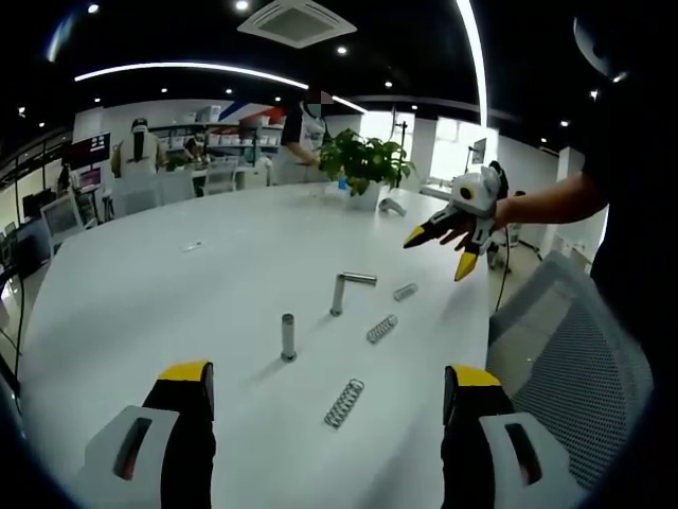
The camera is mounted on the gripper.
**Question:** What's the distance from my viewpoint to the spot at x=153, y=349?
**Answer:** Approx. 18.3 cm

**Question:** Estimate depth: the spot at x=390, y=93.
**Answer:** Approx. 401.7 cm

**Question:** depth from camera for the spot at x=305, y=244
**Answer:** Approx. 50.4 cm

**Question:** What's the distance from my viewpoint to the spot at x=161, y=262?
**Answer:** Approx. 35.6 cm

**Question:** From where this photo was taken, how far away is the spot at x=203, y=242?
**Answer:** Approx. 46.2 cm

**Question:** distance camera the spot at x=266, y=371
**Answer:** Approx. 19.9 cm

